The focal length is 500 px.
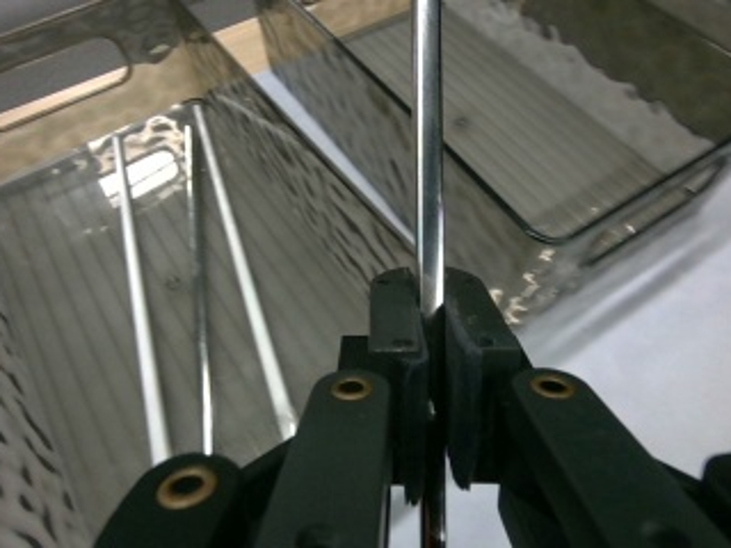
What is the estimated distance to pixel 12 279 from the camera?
25.9cm

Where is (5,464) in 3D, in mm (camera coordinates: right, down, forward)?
(-122, 65, 171)

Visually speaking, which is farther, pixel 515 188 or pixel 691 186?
pixel 515 188

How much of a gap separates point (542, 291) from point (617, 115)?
0.497 feet

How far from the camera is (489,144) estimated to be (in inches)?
11.81

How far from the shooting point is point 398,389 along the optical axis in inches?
3.05

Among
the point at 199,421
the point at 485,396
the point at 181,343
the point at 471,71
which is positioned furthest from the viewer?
the point at 471,71

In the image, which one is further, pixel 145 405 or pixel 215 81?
pixel 215 81

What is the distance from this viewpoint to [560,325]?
0.776ft

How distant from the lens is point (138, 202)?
28.5cm

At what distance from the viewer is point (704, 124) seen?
0.818ft

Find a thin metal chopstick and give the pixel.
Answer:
[426, 160]

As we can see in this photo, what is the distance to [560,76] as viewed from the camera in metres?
0.32

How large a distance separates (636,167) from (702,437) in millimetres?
156

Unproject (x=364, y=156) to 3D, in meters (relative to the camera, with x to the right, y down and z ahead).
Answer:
(0.000, -0.065, 0.273)

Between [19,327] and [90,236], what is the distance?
2.28 inches

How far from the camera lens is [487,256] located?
20.7 centimetres

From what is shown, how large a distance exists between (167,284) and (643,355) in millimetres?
234
